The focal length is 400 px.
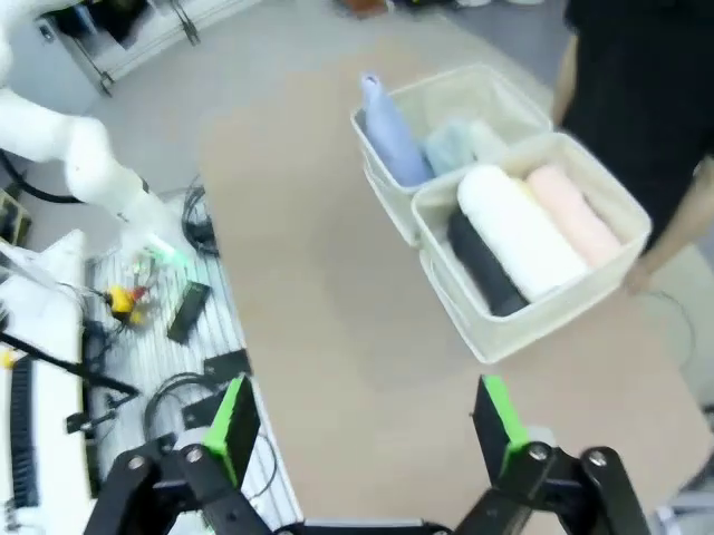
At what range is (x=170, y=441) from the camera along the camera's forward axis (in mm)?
738

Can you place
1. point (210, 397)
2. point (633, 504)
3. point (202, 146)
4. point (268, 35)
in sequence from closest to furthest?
point (633, 504) < point (210, 397) < point (202, 146) < point (268, 35)

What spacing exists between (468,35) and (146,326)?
2.643 m

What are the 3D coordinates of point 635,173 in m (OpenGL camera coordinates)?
(0.471, 0.178, -0.560)

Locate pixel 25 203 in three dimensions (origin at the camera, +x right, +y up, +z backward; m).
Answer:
(-3.160, 0.709, -2.865)

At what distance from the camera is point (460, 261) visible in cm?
62.9

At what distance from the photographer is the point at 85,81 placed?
10.061 ft

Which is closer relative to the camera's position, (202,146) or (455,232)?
(455,232)

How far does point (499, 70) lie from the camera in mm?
2127

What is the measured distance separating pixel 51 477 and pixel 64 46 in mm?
3904

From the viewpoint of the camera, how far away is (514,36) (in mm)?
2288

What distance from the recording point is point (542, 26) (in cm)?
230.2

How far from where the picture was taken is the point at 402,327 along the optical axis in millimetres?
611

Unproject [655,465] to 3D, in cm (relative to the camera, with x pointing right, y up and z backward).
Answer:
(42.2, -26.6, -41.9)

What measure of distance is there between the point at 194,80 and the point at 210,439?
343.7cm

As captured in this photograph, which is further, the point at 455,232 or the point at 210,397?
the point at 210,397

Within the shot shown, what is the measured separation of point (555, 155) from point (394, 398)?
45.0 centimetres

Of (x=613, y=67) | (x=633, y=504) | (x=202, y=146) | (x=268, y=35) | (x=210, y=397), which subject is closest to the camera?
(x=633, y=504)

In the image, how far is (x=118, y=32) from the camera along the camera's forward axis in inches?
113.19

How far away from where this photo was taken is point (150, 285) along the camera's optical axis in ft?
3.066

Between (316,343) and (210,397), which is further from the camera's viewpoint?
(210,397)

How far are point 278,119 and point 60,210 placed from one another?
2.713 meters

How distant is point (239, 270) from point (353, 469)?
16.12 inches
